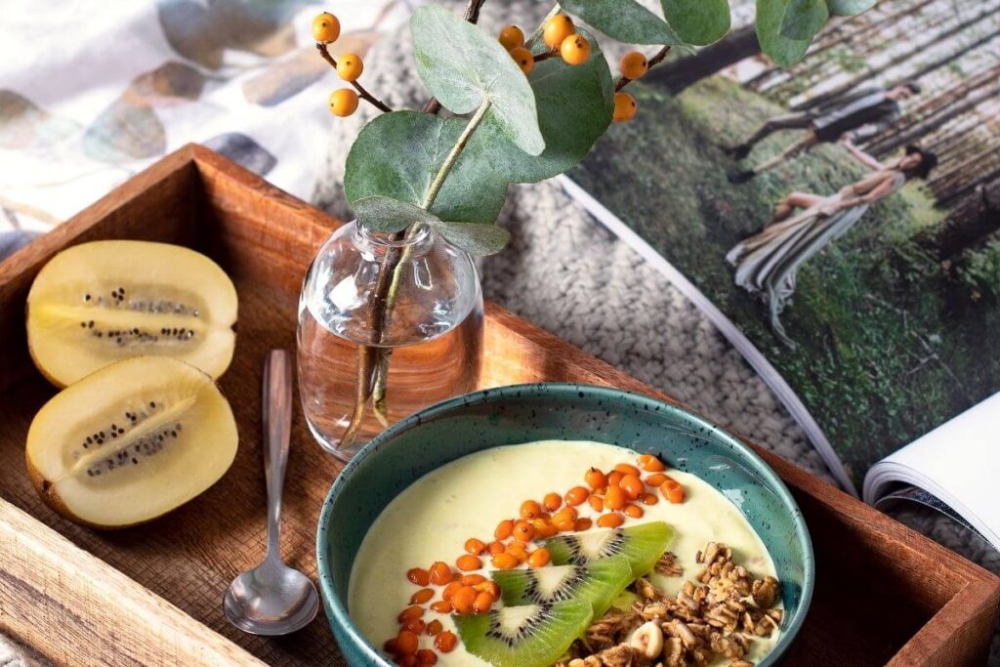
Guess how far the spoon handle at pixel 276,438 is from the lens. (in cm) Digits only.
68.1

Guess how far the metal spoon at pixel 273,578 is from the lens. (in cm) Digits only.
63.1

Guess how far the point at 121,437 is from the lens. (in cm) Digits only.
65.2

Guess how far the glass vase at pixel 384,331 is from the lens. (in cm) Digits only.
63.7

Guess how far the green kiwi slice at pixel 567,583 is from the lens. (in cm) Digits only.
59.1

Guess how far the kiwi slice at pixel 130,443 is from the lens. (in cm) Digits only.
65.2

